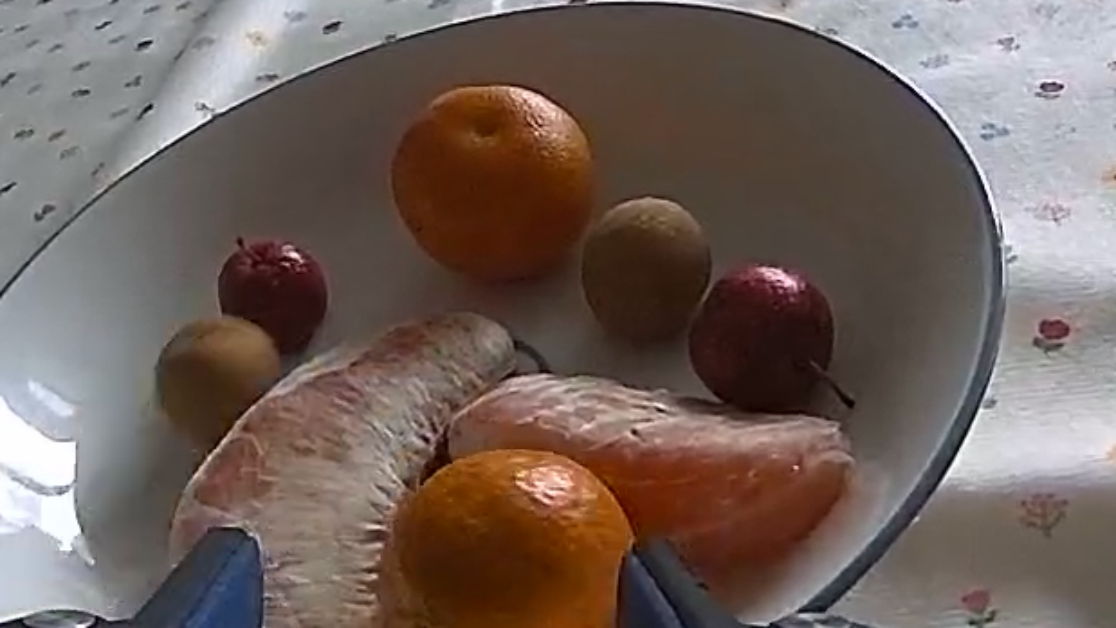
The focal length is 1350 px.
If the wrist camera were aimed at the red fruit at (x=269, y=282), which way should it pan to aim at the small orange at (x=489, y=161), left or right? right
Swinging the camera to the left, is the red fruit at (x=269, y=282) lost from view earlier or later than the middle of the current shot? later
